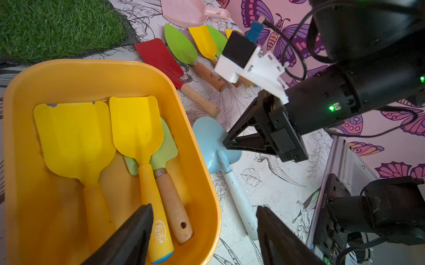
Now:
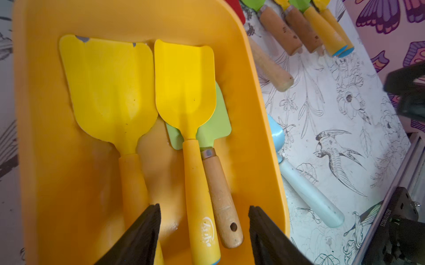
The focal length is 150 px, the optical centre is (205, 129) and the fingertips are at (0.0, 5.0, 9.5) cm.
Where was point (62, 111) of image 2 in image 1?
[35, 159]
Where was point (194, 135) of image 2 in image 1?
[147, 161]
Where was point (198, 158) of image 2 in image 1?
[151, 178]
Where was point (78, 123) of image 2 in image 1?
[48, 167]
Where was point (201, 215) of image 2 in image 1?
[155, 220]
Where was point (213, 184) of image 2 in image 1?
[165, 195]
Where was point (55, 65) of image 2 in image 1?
[30, 126]
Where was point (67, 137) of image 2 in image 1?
[39, 177]
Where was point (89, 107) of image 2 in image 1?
[57, 153]
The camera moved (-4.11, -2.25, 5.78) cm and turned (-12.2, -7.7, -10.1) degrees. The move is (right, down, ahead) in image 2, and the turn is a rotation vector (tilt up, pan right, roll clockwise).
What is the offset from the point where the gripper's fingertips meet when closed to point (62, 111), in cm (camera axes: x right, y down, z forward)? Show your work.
Match in image 1: (35, 159)
Lens distortion: small
With the camera's turn undone = (35, 159) rotated by (12.2, 7.7, 10.1) degrees = (75, 100)
Disparity in x = 75 − 62 = 13 px
Pixels from centre = 75 − 205 = -130 px
Depth = (focal length × move right − pixels from centre × move ahead) / disparity = (150 × (-4.11) − (-130) × 5.78) / 13 = (-616.5 − (-751.4)) / 13 = 134.9 / 13 = 10.4 cm
Right of the camera = (x − centre x) × depth / focal length = (62 − 205) × 10.4 / 150 = -9.9 cm
Down from the camera = (y − centre y) × depth / focal length = (111 − 129) × 10.4 / 150 = -1.2 cm
Offset = (right, down, depth) − fingertips = (-9.9, -1.2, 10.4) − (0.0, 5.0, 9.5) = (-9.9, -6.2, 0.9) cm
Between the fingers? no
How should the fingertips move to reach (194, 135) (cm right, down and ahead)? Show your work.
Match in image 1: (147, 161)
Lens distortion: small
With the camera's turn undone = (147, 161) rotated by (12.2, 7.7, 10.1) degrees = (168, 120)
Disparity in x = 168 − 194 = -26 px
Pixels from centre = 168 − 205 = -37 px
Depth = (focal length × move right − pixels from centre × move ahead) / disparity = (150 × (-4.11) − (-37) × 5.78) / (-26) = (-616.5 − (-213.86)) / (-26) = -402.64 / (-26) = 15.5 cm
Right of the camera = (x − centre x) × depth / focal length = (194 − 205) × 15.5 / 150 = -1.1 cm
Down from the camera = (y − centre y) × depth / focal length = (135 − 129) × 15.5 / 150 = 0.6 cm
Offset = (right, down, depth) − fingertips = (-1.1, 0.6, 15.5) − (0.0, 5.0, 9.5) = (-1.1, -4.4, 6.0) cm
Between the fingers? no
